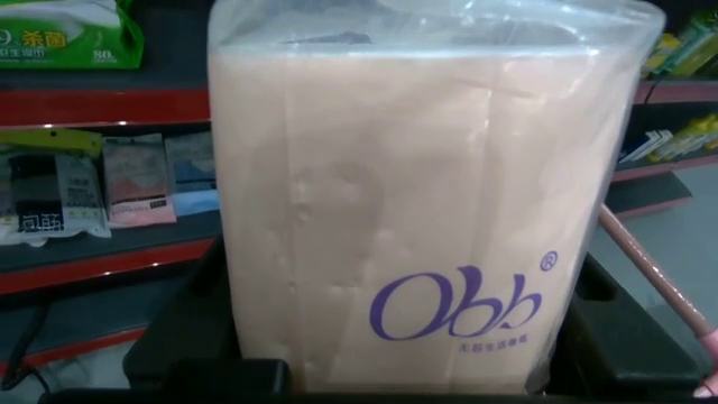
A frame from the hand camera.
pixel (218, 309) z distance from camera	8 centimeters
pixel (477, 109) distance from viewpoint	6 centimeters
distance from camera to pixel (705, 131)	134 centimeters
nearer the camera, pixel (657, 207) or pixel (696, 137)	pixel (696, 137)
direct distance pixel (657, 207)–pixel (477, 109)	245 centimeters
